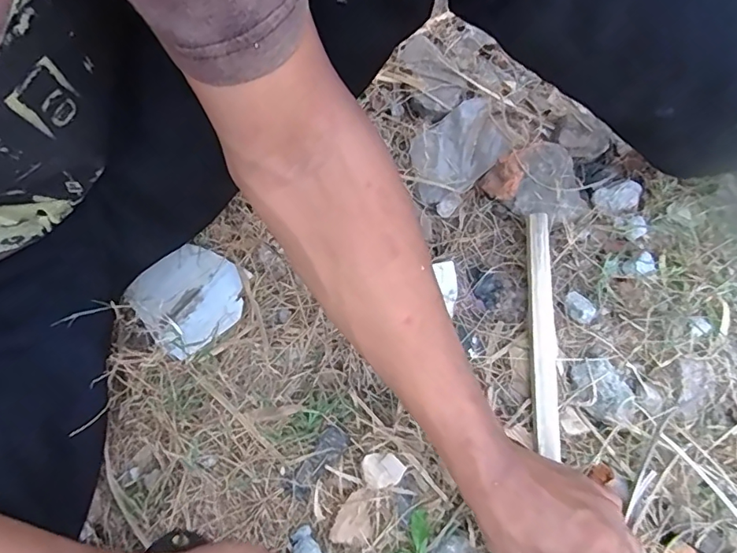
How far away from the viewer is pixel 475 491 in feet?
0.995

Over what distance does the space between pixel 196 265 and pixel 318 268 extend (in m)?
0.220

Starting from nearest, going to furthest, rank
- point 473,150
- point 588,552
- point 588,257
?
point 588,552
point 588,257
point 473,150

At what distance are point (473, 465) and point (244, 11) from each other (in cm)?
26.5

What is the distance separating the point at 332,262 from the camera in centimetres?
26.7

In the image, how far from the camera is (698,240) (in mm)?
434

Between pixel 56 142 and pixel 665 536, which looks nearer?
pixel 56 142

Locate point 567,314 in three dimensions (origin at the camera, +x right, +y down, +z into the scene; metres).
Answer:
(0.169, 0.032, 0.419)

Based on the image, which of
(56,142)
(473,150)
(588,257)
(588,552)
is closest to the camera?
(56,142)

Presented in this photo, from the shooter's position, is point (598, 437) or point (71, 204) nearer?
point (71, 204)

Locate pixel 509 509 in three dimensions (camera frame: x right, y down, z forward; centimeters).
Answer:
(8.5, 14.1, 29.8)

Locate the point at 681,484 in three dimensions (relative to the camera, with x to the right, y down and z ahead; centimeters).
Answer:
(22.7, 15.1, 35.8)

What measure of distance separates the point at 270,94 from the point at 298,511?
298 millimetres

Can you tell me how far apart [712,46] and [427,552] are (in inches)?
14.47

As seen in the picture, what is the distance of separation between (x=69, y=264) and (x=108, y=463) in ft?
0.524

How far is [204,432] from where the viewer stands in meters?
0.385

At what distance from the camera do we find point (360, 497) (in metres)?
0.368

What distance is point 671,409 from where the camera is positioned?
0.385 m

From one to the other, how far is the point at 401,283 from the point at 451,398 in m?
0.076

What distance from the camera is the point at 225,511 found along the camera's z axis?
371 mm

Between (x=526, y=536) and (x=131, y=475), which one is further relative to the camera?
(x=131, y=475)

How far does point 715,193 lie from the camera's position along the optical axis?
44.0cm

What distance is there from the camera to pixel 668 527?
36.0cm
